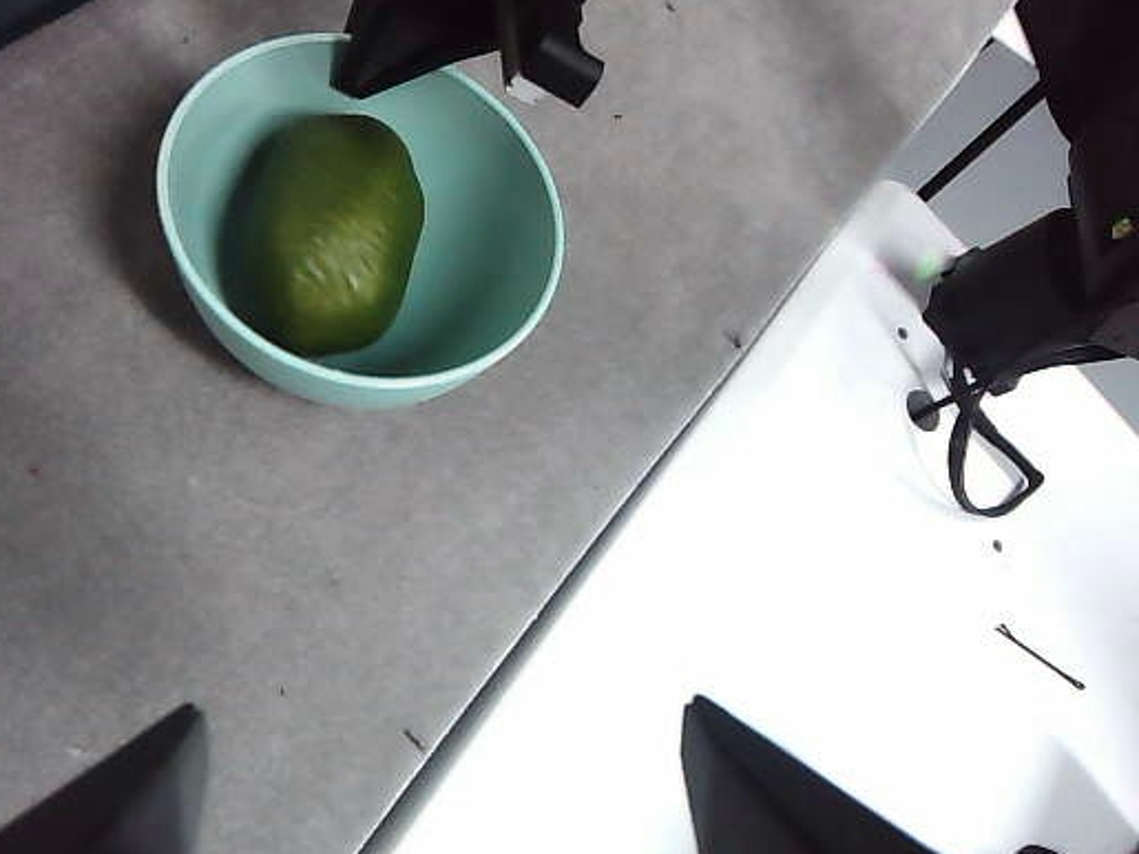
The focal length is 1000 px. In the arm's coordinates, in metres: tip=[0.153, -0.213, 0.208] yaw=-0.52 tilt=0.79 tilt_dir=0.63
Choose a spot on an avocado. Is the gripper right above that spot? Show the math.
Avocado: at (330, 215)
Where the gripper would land: (204, 805)
Gap right in the picture ≈ 0.015 m
Gap up in the picture ≈ 0.163 m
Picture right, in the arm's axes = (cos(yaw), sin(yaw)) = (cos(-0.52), sin(-0.52)) = (0.868, -0.497)
Picture up, in the arm's axes = (-sin(yaw), cos(yaw)) = (0.497, 0.868)
Move = gap right × picture right + gap up × picture up = 0.015 × (0.868, -0.497) + 0.163 × (0.497, 0.868) = (0.094, 0.134) m
New position = tip + move = (0.153, -0.213) + (0.094, 0.134) = (0.247, -0.079) m
Length of the move = √(0.094² + 0.134²) = 0.164 m
Lined up (within 0.02 m)? 0.164 ≥ 0.02, so no
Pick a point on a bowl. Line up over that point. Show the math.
Bowl: at (487, 264)
Where the gripper would land: (204, 805)
Gap right in the picture ≈ 0.075 m
Gap up in the picture ≈ 0.173 m
Picture right, in the arm's axes = (cos(yaw), sin(yaw)) = (cos(-0.52), sin(-0.52)) = (0.868, -0.497)
Picture up, in the arm's axes = (-sin(yaw), cos(yaw)) = (0.497, 0.868)
Move = gap right × picture right + gap up × picture up = 0.075 × (0.868, -0.497) + 0.173 × (0.497, 0.868) = (0.151, 0.113) m
New position = tip + move = (0.153, -0.213) + (0.151, 0.113) = (0.304, -0.100) m
Length of the move = √(0.151² + 0.113²) = 0.189 m
Already lined up (within 0.02 m)? 0.189 ≥ 0.02, so no
